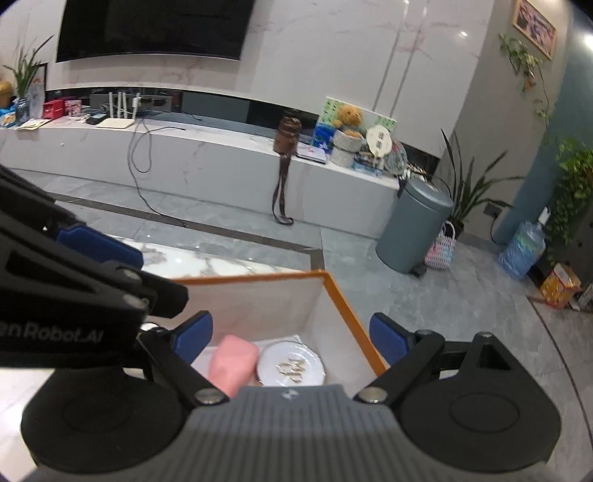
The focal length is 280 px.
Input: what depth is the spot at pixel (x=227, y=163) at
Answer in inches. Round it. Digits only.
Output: 47
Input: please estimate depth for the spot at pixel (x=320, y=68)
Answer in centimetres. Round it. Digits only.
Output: 113
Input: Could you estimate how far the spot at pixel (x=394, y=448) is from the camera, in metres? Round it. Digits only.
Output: 0.04
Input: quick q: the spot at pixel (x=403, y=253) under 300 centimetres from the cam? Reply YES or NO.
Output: YES
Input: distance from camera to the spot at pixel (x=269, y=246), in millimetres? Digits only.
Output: 1155
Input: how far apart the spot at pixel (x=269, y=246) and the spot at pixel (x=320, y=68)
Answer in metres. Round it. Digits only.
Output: 0.89
